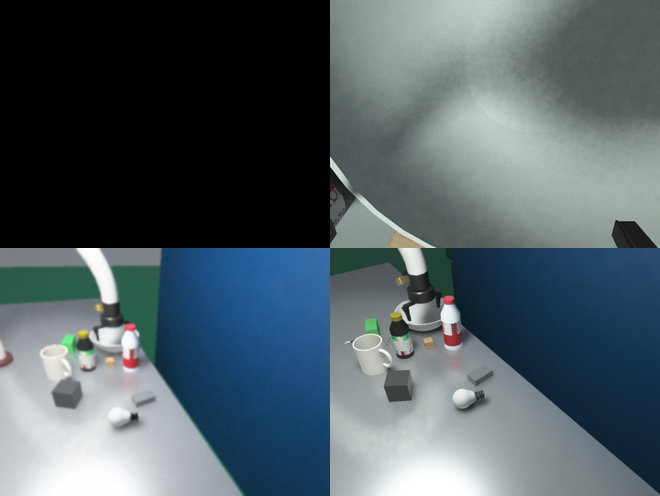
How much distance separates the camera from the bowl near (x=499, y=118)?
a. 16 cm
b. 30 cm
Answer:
a
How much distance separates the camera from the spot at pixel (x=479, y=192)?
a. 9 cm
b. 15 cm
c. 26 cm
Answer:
b
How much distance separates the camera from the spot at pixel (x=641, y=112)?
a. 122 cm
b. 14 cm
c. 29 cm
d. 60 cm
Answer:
b
